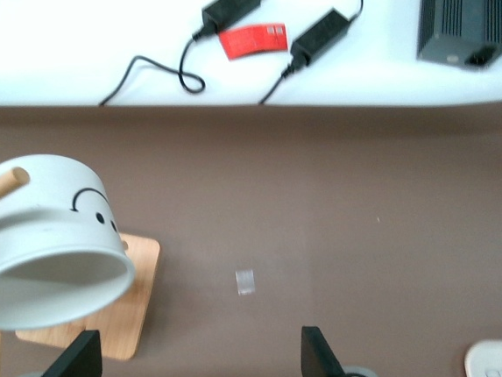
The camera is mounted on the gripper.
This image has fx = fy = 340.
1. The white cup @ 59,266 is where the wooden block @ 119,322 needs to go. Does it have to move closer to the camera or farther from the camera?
closer
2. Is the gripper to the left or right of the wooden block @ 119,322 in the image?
right
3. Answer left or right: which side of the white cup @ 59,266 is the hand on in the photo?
right
